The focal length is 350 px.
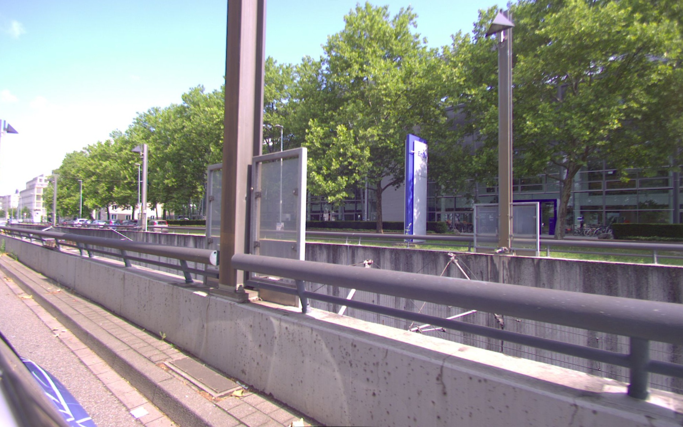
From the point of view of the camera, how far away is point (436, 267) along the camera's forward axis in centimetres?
1008

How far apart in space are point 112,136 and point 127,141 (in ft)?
49.0

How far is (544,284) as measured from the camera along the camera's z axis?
8.26 meters

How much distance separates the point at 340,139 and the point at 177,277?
21.1 meters

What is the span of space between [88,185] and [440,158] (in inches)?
3011

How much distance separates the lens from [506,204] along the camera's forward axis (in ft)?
134

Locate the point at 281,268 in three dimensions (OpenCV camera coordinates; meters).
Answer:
(-2.24, 2.24, 14.60)

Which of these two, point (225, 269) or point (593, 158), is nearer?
point (225, 269)

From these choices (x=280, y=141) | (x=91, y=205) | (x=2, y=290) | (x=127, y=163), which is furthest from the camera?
(x=91, y=205)

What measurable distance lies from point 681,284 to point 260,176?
29683 millimetres

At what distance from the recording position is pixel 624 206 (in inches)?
1631

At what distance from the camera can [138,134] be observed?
5536cm

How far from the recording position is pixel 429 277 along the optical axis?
10225 millimetres

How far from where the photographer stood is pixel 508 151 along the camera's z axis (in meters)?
19.3

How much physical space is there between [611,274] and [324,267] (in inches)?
330

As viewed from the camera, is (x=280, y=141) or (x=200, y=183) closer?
(x=280, y=141)

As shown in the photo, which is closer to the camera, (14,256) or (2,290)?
(2,290)

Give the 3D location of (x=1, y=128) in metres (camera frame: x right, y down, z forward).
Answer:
(-18.03, -4.40, 19.11)

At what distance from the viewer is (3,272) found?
372 inches

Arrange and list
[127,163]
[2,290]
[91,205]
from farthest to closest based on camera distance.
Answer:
[91,205] > [127,163] > [2,290]

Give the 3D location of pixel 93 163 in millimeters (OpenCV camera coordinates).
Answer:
(-49173, -9658, 71845)

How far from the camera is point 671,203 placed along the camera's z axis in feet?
121

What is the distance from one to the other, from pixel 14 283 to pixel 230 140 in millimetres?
26385
